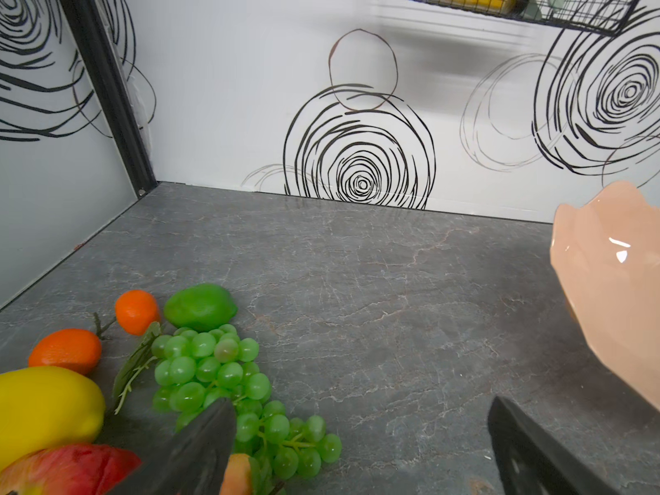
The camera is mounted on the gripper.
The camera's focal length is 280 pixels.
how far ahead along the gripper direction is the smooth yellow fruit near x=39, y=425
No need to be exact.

2 inches

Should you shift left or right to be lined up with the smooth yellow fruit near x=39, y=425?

left

